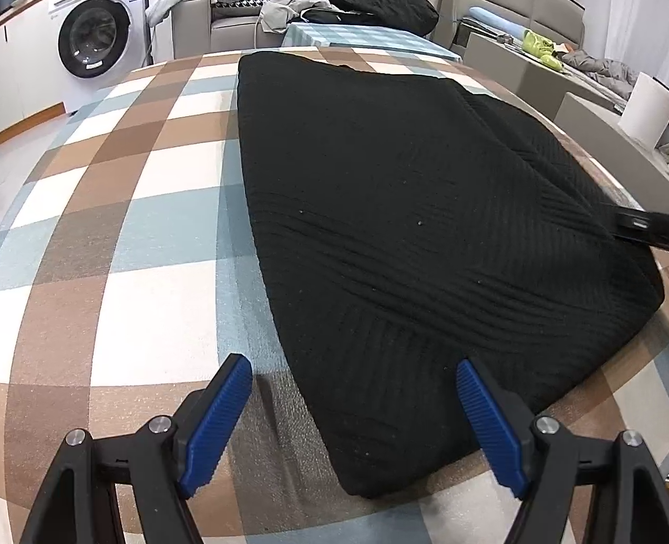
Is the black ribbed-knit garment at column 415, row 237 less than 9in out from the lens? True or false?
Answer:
true
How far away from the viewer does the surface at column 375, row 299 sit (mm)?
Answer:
145mm
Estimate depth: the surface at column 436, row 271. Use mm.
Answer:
156mm
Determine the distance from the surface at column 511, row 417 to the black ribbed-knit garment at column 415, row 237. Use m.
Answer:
0.114m
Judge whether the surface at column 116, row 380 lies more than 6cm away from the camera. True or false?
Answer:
true
